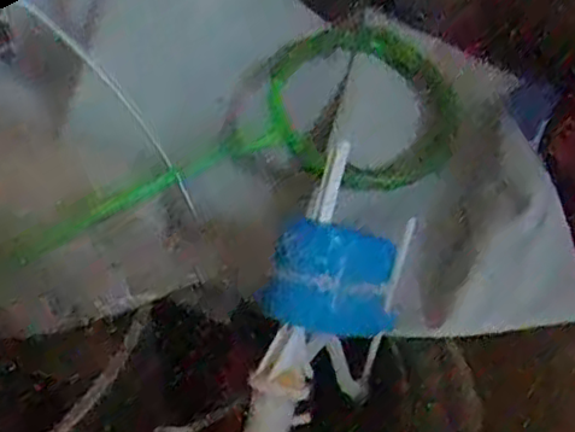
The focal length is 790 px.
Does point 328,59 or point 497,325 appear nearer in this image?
point 497,325

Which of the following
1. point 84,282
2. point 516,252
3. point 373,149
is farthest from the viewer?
point 373,149

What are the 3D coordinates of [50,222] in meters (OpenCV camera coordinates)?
(-0.161, 0.004, 0.537)

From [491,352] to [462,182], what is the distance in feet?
0.474

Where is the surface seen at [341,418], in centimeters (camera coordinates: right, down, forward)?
(3.5, 13.1, 51.1)

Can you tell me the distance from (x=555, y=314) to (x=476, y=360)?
0.075 m

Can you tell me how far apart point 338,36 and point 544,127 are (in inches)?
7.51

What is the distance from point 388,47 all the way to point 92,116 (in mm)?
255

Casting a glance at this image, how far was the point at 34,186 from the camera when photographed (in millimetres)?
587

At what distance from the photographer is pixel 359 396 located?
523 mm

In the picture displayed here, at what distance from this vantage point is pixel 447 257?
0.615 m

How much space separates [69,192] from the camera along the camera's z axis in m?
0.567

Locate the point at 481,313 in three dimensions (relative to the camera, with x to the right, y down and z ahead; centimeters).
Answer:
(14.9, 7.5, 60.2)

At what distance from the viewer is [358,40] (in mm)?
676

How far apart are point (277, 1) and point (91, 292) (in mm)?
341

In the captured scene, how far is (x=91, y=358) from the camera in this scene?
453 millimetres

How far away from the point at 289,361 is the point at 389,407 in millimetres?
92

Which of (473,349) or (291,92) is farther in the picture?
(291,92)

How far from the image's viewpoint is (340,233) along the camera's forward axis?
1.543 feet

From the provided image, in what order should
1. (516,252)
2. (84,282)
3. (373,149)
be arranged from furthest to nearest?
(373,149) → (516,252) → (84,282)

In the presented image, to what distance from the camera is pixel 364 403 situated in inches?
20.62

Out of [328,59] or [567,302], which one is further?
[328,59]

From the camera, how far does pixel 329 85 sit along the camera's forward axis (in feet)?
2.198
